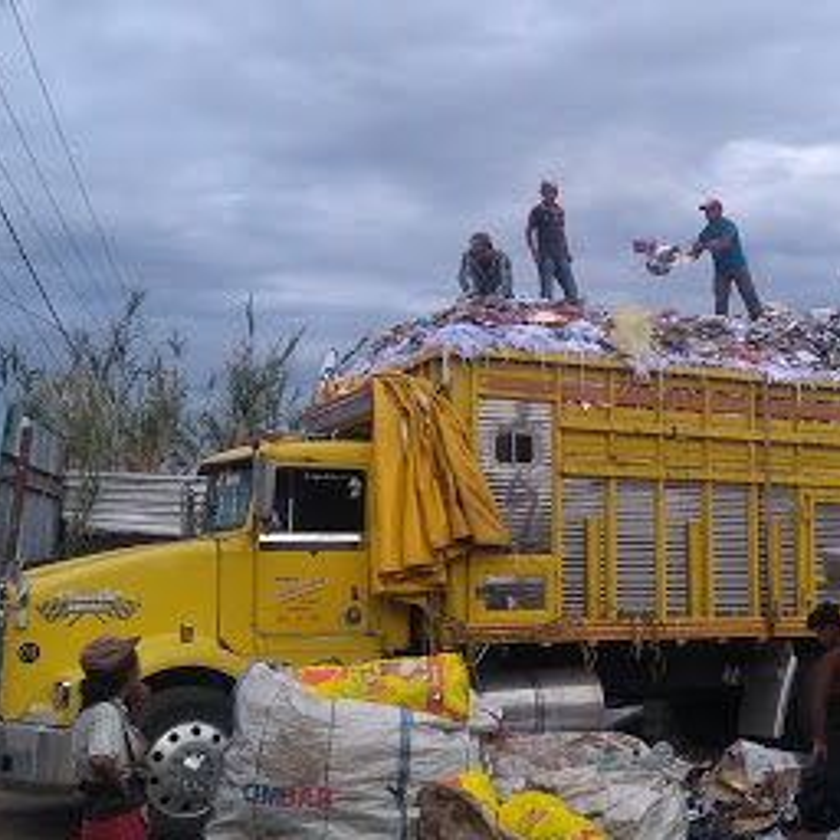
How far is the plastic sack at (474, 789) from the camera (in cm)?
659.2
